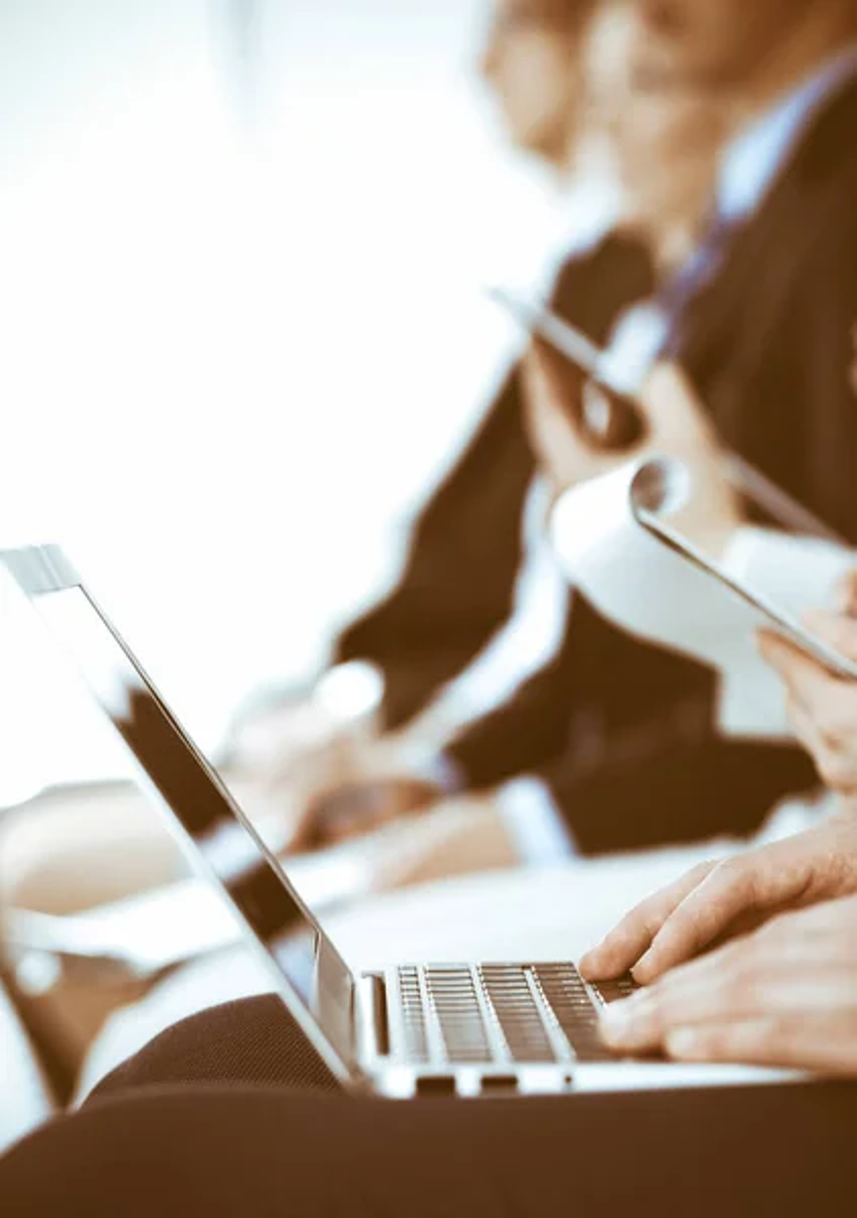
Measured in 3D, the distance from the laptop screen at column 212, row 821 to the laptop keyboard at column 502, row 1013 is 0.129 m.
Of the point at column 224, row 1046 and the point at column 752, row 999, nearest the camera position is the point at column 752, row 999.
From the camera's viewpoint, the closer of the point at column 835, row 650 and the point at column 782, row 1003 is the point at column 782, row 1003.
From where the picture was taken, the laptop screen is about 0.659 m away.
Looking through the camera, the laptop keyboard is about 0.654 m away.
